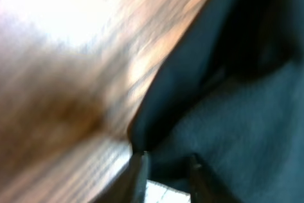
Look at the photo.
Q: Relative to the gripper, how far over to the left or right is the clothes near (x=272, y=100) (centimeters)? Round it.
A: Relative to the jaws, the side-to-side position of the clothes near (x=272, y=100) is 7 cm to the right.
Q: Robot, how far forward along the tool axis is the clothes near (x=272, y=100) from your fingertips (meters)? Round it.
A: Counting only the direction the gripper points, the clothes near (x=272, y=100) is ahead of the jaw tips by 0.06 m.
